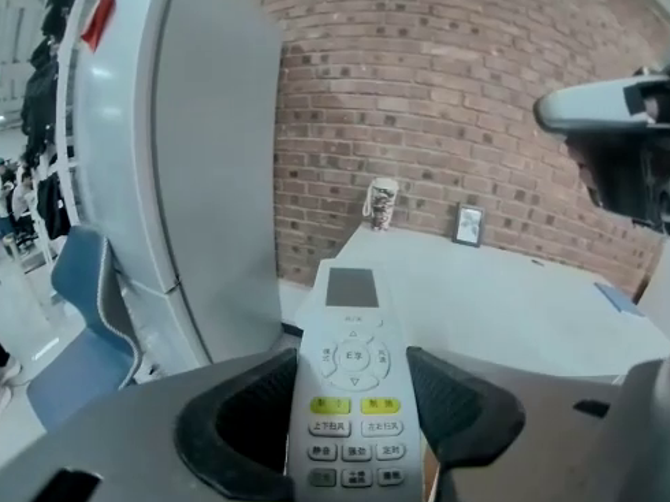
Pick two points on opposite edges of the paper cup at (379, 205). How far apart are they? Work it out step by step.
Real size ≈ 17.2 cm
Edge pixels: (374, 227), (386, 178)
Size in pixels = √((386 − 374)² + (227 − 178)²) = 50 px
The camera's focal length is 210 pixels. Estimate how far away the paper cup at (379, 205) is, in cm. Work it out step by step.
Depth = focal length × real size ÷ size in pixels = 210 × 17.2 ÷ 50 = 72.2 cm
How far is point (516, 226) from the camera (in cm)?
68.2
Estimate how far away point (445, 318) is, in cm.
38.4
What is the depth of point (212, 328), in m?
0.570
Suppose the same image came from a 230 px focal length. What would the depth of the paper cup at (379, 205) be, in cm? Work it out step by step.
Depth = focal length × real size ÷ size in pixels = 230 × 17.2 ÷ 50 = 79.1 cm
